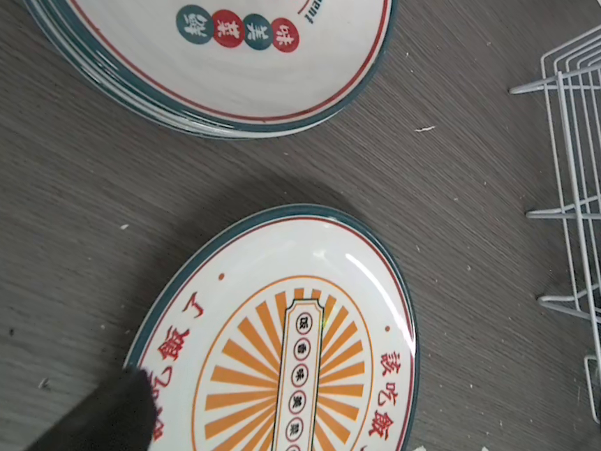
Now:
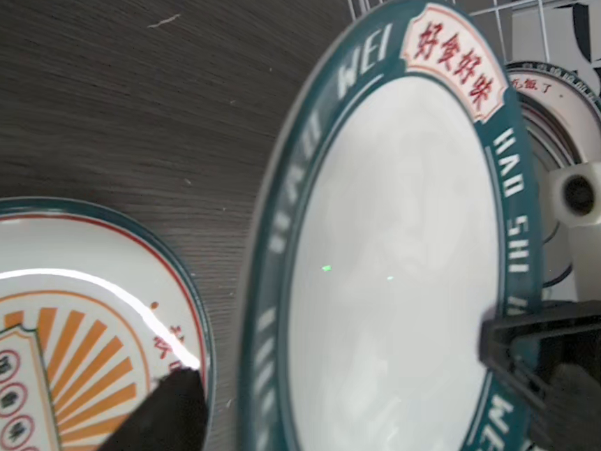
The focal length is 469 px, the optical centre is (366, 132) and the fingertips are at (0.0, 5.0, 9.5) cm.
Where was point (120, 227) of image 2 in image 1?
[383, 256]
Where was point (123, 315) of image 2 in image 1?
[368, 327]
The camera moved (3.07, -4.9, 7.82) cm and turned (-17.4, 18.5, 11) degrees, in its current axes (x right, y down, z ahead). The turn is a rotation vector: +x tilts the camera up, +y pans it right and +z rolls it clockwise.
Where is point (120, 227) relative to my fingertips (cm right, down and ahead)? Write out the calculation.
Match in image 1: (383, 256)
Lens distortion: small
With the camera's turn undone = (383, 256) rotated by (17.4, -18.5, -11) degrees = (240, 121)
Parallax in x = 240 - 120 = 120 px
Pixels from centre = 240 - 366 = -126 px
Depth = (focal length * move right - pixels from centre * move ahead) / parallax = (469 * 3.07 - (-126) * 7.82) / 120 = (1439.83 - (-985.32)) / 120 = 2425.15 / 120 = 20.2 cm
Right of the camera ~ -10.6 cm
Down from the camera ~ 3.8 cm
From the fingertips = (right, down, depth) - fingertips = (-10.6, 3.8, 20.2) - (0.0, 5.0, 9.5) = (-10.6, -1.2, 10.7) cm
Would the fingertips close on that exact spot? no
